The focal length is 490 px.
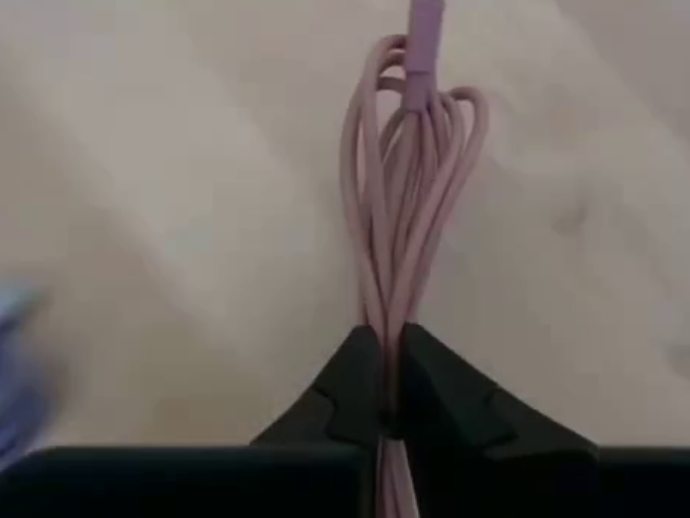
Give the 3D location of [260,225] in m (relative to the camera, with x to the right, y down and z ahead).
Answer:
(-0.026, -0.010, 0.148)

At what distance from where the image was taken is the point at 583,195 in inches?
5.91

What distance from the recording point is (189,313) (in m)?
0.144

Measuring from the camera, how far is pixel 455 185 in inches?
5.34

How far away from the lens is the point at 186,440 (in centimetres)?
13.9

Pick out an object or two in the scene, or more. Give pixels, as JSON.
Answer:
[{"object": "pink USB cable", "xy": [402, 183]}]

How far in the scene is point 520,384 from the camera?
5.57 inches

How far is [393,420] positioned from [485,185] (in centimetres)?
8.4

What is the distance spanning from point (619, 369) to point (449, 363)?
0.087 metres

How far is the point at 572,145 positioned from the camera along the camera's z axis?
15.2 cm

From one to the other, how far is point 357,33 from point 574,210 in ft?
0.288

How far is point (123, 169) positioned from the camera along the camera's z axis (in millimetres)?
150

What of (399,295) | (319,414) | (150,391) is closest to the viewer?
(319,414)

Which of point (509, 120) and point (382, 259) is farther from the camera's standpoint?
point (509, 120)

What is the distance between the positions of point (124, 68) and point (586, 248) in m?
0.155

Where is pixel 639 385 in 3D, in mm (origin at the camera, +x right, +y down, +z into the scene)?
(85, 37, 142)

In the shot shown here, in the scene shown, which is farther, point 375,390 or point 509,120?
point 509,120

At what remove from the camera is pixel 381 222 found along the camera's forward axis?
12.0cm
